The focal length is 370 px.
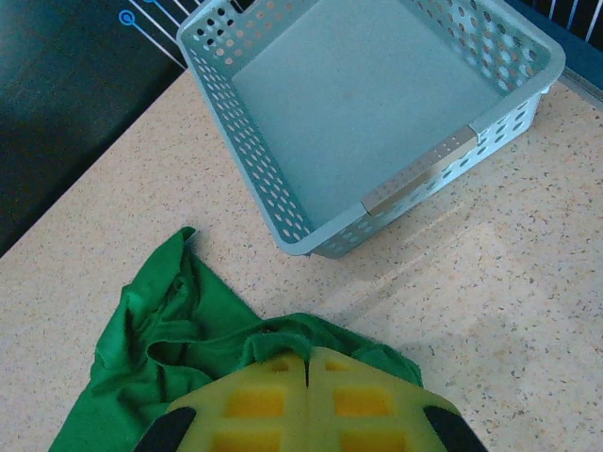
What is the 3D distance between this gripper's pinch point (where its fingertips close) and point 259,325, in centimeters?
24.0

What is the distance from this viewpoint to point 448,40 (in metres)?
0.32

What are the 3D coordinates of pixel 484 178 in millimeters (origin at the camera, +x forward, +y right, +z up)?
(288, 143, 40)

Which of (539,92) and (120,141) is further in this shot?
(120,141)

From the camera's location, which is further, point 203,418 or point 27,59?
point 27,59

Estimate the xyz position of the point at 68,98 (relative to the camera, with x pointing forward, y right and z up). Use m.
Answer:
(0.464, -0.298, 0.167)

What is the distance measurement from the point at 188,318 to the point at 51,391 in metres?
0.24

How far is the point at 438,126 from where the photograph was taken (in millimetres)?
311

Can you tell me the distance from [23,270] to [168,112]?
0.33 metres

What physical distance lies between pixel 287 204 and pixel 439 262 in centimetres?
13.3

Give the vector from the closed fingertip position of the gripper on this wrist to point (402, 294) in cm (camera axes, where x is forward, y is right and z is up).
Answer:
(20.2, 7.8, -1.7)

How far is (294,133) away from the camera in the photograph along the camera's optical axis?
0.38m

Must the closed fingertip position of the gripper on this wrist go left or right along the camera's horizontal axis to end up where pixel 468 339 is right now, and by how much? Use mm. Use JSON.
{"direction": "right", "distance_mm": 119}

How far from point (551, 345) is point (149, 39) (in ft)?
1.72

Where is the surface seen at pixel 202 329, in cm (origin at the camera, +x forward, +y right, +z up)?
(36.5, -10.0, -9.8)

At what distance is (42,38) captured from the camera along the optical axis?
404mm

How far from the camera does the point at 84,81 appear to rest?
458 millimetres

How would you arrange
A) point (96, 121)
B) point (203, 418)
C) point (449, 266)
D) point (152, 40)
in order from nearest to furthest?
point (203, 418) → point (449, 266) → point (152, 40) → point (96, 121)

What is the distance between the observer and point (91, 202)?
510mm

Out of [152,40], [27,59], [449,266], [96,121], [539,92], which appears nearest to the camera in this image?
[539,92]

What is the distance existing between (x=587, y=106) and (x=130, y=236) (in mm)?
474

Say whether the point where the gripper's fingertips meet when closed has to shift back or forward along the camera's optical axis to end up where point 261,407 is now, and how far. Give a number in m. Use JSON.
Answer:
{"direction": "back", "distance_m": 0.021}

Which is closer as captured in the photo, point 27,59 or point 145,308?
point 145,308

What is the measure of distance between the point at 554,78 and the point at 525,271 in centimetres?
12.9

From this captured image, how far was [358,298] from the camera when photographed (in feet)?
1.02

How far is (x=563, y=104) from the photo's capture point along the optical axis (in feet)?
0.91

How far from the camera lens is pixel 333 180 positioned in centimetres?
34.4
